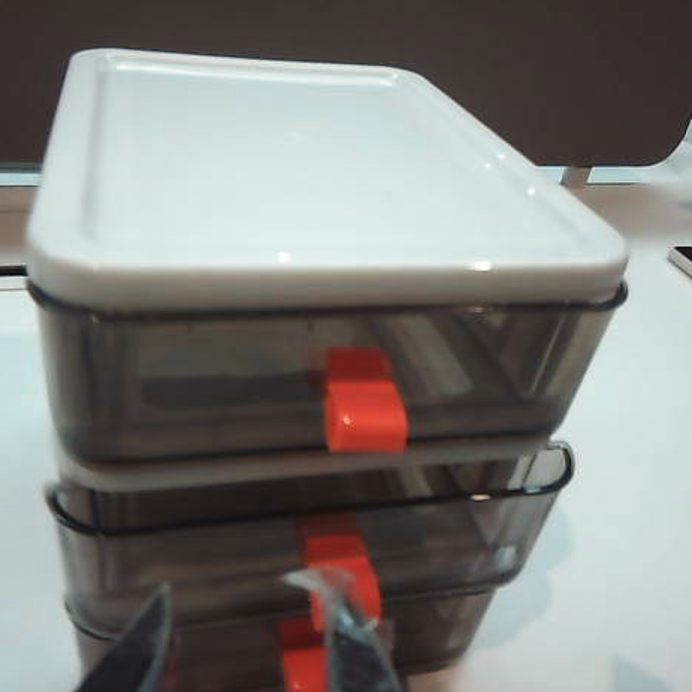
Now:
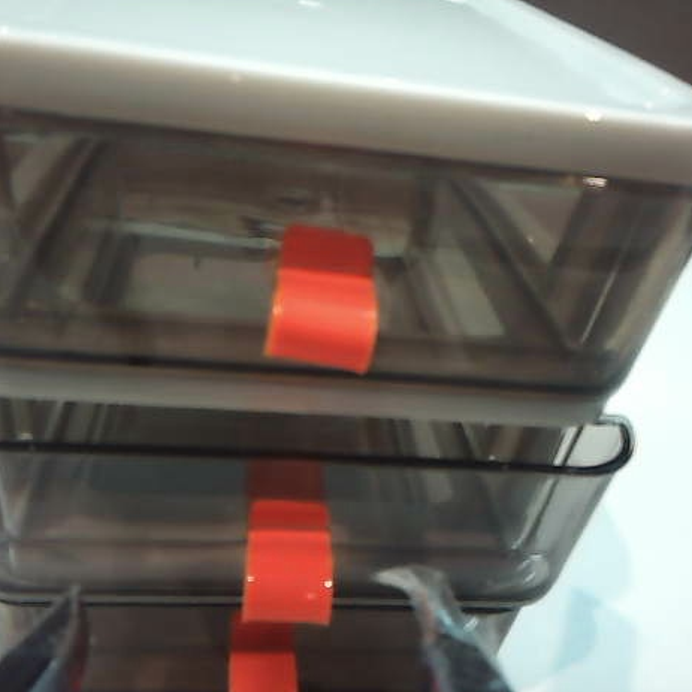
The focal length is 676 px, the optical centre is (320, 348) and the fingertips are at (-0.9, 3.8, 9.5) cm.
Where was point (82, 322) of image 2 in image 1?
[177, 433]
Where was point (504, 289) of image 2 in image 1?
[466, 349]
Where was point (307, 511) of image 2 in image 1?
[346, 543]
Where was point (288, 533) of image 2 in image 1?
[333, 559]
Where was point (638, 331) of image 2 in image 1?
[570, 380]
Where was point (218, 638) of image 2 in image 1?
[272, 642]
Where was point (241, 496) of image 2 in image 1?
[293, 540]
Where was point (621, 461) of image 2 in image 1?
[566, 479]
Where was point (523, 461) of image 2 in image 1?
[496, 486]
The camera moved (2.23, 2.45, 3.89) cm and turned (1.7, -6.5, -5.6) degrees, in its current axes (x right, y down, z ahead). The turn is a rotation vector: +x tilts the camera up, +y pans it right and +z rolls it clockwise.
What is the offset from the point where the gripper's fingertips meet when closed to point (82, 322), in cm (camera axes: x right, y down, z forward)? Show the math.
Match in image 1: (177, 433)
Lens distortion: small
With the camera's turn undone = (177, 433) rotated by (-1.7, 6.5, 5.6) degrees = (247, 441)
Disparity in x = 247 - 82 = 165 px
Pixels from centre = 247 - 320 = -73 px
Depth = (focal length * move right - pixels from centre * move ahead) / disparity = (676 * 2.23 - (-73) * 3.89) / 165 = (1507.48 - (-283.97)) / 165 = 1791.45 / 165 = 10.9 cm
Right of the camera = (x - centre x) * depth / focal length = (82 - 320) * 10.9 / 676 = -3.8 cm
Down from the camera = (y - centre y) * depth / focal length = (322 - 348) * 10.9 / 676 = -0.4 cm
Offset = (right, down, depth) - fingertips = (-3.8, -0.4, 10.9) - (-0.9, 3.8, 9.5) = (-2.9, -4.2, 1.4) cm
Between the fingers? no
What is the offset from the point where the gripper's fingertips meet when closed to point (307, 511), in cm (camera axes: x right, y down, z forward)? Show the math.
Match in image 1: (346, 543)
Lens distortion: small
With the camera's turn undone = (346, 543) rotated by (-1.7, 6.5, 5.6) degrees = (403, 572)
Disparity in x = 403 - 307 = 96 px
Pixels from centre = 403 - 320 = 83 px
Depth = (focal length * move right - pixels from centre * move ahead) / disparity = (676 * 2.23 - 83 * 3.89) / 96 = (1507.48 - 322.87) / 96 = 1184.61 / 96 = 12.3 cm
Right of the camera = (x - centre x) * depth / focal length = (307 - 320) * 12.3 / 676 = -0.2 cm
Down from the camera = (y - centre y) * depth / focal length = (511 - 348) * 12.3 / 676 = 3.0 cm
Offset = (right, down, depth) - fingertips = (-0.2, 3.0, 12.3) - (-0.9, 3.8, 9.5) = (0.7, -0.8, 2.8) cm
Between the fingers? no
